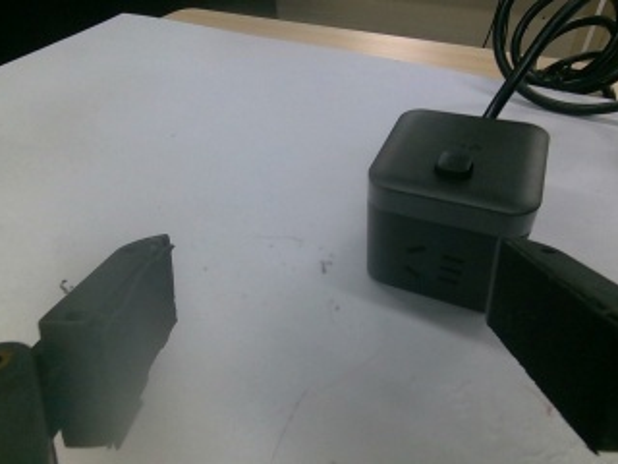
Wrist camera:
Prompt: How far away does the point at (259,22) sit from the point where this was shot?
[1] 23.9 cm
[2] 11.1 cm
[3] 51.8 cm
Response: [3] 51.8 cm

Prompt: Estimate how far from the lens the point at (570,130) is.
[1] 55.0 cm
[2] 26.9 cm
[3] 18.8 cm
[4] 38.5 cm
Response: [2] 26.9 cm

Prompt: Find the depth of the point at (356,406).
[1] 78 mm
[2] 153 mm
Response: [2] 153 mm

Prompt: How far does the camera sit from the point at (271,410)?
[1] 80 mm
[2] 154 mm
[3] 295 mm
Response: [2] 154 mm

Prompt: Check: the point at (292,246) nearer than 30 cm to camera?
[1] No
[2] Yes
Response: [2] Yes

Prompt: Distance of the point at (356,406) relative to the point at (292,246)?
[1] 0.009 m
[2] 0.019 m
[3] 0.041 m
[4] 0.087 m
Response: [4] 0.087 m

